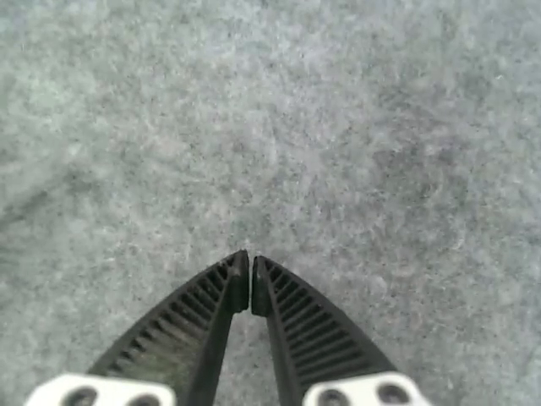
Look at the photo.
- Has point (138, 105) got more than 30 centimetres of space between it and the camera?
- nope
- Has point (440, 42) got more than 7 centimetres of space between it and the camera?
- yep
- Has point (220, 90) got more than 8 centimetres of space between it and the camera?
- yep
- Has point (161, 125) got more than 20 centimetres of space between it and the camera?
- nope
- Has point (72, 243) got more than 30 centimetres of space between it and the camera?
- nope
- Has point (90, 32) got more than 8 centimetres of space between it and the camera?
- yep
